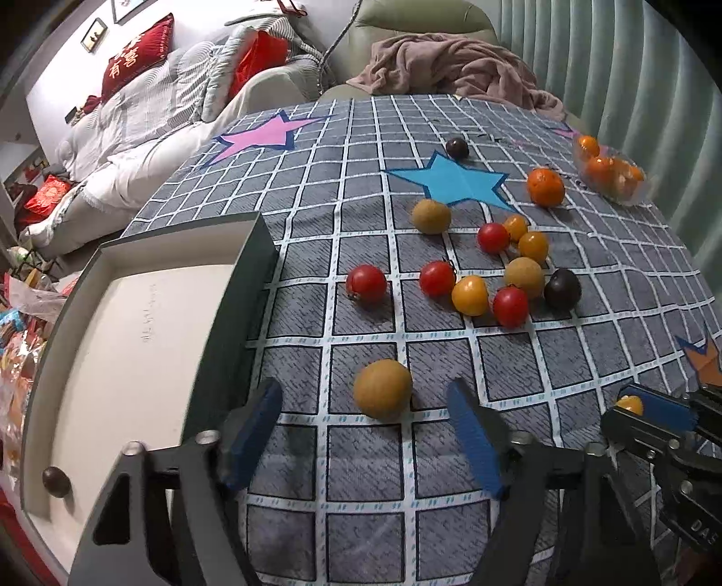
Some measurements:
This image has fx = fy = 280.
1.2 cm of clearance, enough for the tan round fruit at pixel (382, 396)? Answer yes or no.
no
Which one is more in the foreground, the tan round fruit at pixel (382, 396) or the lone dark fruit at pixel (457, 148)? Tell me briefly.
the tan round fruit
